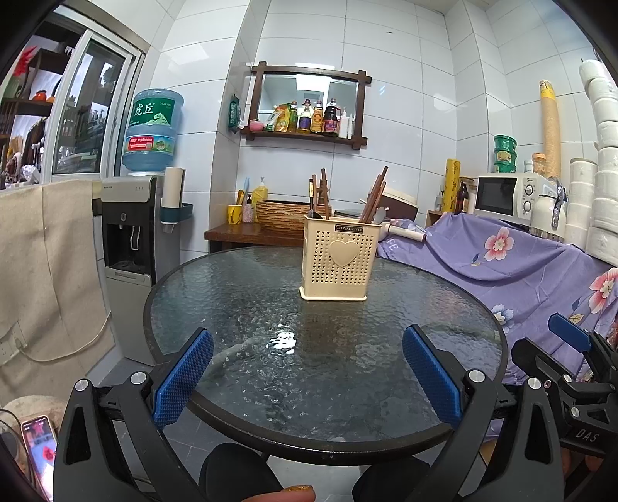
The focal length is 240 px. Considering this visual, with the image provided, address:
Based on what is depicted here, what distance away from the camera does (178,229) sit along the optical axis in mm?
1043

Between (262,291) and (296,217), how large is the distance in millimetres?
623

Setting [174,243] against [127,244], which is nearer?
[127,244]

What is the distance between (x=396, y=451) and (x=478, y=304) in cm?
48.9

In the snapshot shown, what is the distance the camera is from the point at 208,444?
0.648m

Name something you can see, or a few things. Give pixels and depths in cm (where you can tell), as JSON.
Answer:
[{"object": "purple floral cloth", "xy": [514, 267]}, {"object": "round glass table", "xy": [240, 294]}, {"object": "water dispenser", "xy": [129, 228]}, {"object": "wooden wall shelf", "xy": [307, 137], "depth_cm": 127.4}, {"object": "metal spoon bowl", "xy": [381, 213]}]

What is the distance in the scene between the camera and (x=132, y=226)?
0.794 metres

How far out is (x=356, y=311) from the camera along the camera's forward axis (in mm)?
433

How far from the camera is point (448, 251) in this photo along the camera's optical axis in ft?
3.169

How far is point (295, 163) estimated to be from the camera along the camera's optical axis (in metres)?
1.383

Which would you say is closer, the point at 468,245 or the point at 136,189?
the point at 136,189

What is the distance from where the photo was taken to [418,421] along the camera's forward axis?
0.611ft

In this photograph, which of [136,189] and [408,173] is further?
[408,173]

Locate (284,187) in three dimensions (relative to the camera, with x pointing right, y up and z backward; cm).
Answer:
(-14.9, 45.1, -142.1)

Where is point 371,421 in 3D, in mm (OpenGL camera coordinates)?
(62, -161, -192)

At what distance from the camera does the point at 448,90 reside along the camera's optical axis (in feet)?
3.953

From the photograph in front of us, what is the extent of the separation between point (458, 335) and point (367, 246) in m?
0.245

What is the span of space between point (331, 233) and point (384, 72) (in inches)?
61.15
